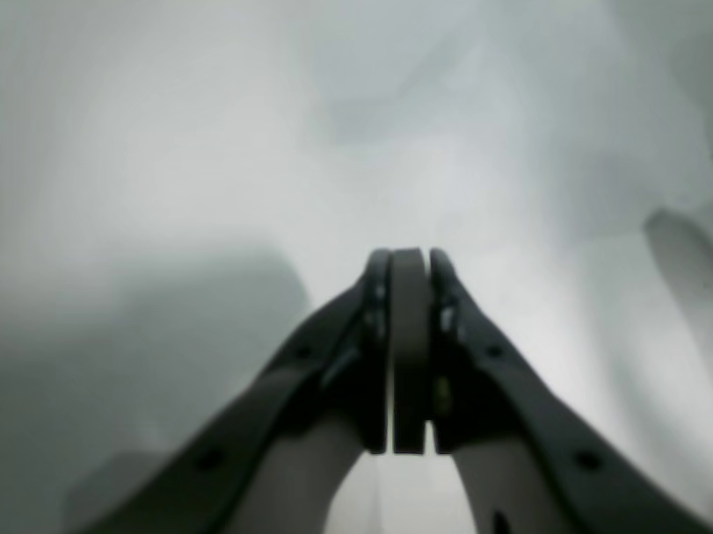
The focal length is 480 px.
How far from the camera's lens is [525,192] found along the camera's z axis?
16.8 cm

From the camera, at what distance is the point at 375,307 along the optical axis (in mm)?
97

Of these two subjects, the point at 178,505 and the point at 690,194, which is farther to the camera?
the point at 690,194

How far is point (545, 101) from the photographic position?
17.0cm

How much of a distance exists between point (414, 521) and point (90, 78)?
0.179 meters

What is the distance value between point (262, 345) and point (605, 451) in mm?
115

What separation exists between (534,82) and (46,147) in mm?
166

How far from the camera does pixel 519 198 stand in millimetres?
167

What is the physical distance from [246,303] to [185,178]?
0.045m

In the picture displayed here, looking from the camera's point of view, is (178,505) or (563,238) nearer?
(178,505)

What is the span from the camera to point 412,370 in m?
0.094

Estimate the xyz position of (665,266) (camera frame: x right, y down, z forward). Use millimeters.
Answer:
(116, 0, 169)

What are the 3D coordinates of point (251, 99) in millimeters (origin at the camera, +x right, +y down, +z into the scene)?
(-34, -55, 164)

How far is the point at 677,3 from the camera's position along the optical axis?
175 millimetres

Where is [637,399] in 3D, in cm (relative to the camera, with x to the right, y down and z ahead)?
(10.4, 4.9, 16.4)

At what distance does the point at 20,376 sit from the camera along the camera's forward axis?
0.157 metres

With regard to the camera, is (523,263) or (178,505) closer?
(178,505)

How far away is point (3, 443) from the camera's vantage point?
0.508 ft

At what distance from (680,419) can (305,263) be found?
0.484 feet

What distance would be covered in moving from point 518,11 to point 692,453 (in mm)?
175

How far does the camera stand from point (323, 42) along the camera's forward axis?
0.166 meters
